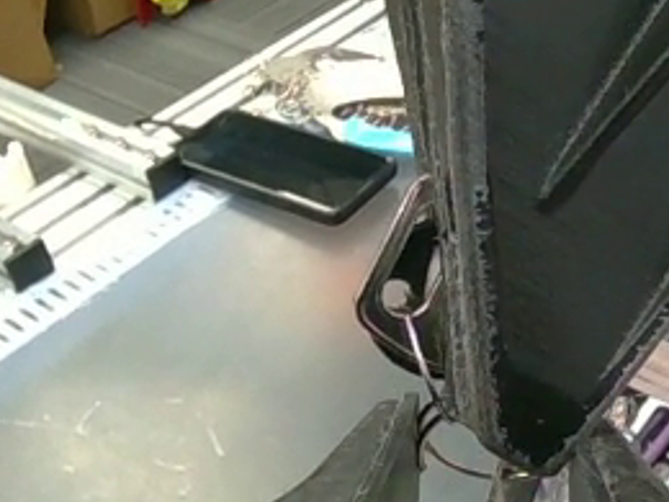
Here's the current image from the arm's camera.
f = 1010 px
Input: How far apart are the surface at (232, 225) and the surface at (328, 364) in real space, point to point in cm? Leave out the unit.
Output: 15.5
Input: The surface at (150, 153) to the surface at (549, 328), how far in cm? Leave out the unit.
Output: 65.8
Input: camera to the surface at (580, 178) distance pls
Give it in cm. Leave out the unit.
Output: 11.6
